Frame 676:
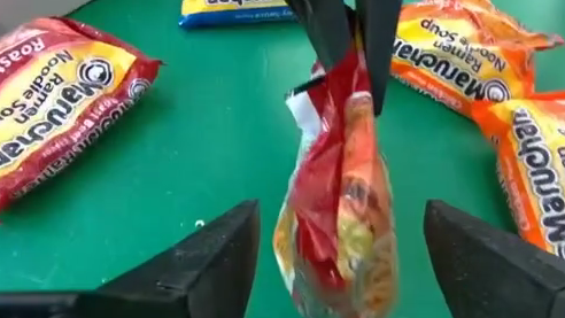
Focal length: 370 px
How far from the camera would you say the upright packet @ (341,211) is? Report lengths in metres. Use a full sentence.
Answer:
The upright packet @ (341,211) has a depth from the camera of 0.094 metres.
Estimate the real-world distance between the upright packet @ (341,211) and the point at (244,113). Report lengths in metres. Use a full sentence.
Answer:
The distance from the upright packet @ (341,211) to the point at (244,113) is 0.181 metres.
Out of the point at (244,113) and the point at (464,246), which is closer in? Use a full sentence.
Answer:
Weighing the point at (244,113) against the point at (464,246) for camera distance, the nearer is the point at (464,246).
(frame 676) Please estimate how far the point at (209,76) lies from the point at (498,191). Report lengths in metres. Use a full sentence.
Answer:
The real-world distance between the point at (209,76) and the point at (498,191) is approximately 0.218 metres.
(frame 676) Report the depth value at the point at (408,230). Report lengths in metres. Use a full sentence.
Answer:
The point at (408,230) lies at roughly 0.214 metres from the camera.
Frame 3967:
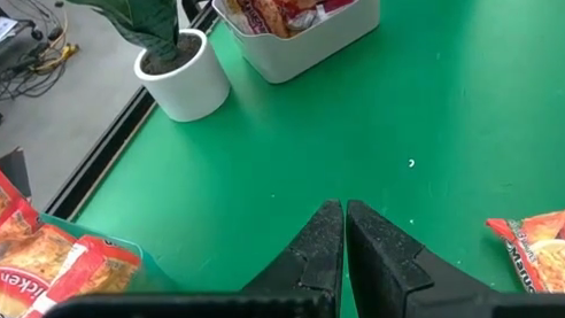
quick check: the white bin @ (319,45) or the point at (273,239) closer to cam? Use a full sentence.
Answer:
Out of the white bin @ (319,45) and the point at (273,239), closest to the camera is the point at (273,239).
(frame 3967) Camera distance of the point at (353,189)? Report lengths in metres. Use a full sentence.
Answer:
Measured from the camera, the point at (353,189) is 0.352 metres away.
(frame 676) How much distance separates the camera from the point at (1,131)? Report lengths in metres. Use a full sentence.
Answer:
Seen from the camera, the point at (1,131) lies at a depth of 0.220 metres.
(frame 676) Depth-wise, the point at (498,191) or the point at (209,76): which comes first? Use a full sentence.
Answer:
Looking at the point at (498,191) and the point at (209,76), the camera sits closer to the point at (498,191).
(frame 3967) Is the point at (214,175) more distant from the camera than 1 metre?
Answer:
No
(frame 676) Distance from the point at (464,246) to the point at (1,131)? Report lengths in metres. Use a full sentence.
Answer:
The distance of the point at (1,131) from the point at (464,246) is about 0.245 metres.
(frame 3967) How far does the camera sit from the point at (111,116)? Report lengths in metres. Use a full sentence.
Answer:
The camera depth at the point at (111,116) is 2.029 metres.
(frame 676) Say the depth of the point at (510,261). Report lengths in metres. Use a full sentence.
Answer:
The point at (510,261) appears at a camera distance of 0.065 metres.
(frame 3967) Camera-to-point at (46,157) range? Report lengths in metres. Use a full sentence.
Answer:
The z-distance from the camera to the point at (46,157) is 1.978 metres.
